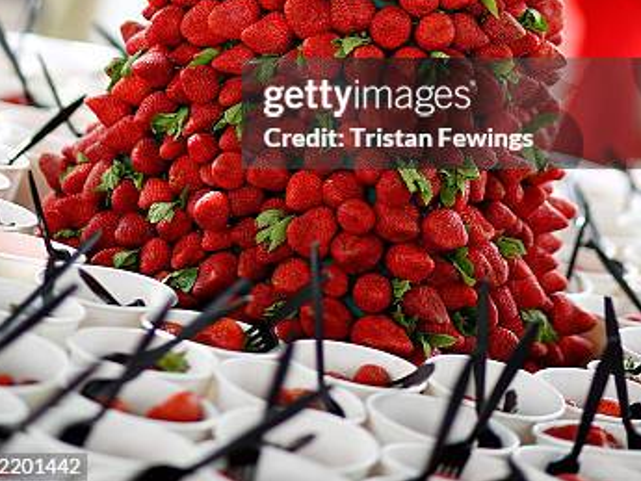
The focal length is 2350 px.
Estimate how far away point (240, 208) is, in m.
1.862
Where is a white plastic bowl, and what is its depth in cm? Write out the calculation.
Position in the image: (324, 446)
Endpoints: (220, 416), (378, 455)
Span in pixels = √((378 − 220)² + (455 − 416)²) = 163 px
Real span ≈ 11.5 cm
Depth = focal length × real span ÷ span in pixels = 2350 × 11.5 ÷ 163 = 165.8 cm
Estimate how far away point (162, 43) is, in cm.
192.1
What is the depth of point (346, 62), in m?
1.857
